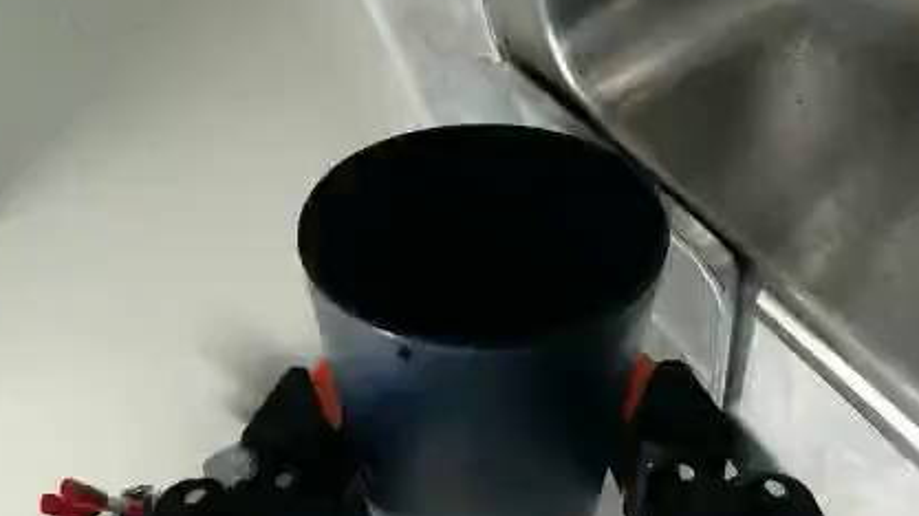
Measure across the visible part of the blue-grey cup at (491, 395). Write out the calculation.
Real span: about 6.6 cm
Endpoints: (324, 352), (618, 429)
Span in pixels = sqrt((618 - 324)^2 + (429 - 352)^2) = 304 px
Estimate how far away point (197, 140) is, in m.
0.477
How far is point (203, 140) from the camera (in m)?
0.480
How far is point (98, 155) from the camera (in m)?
0.451
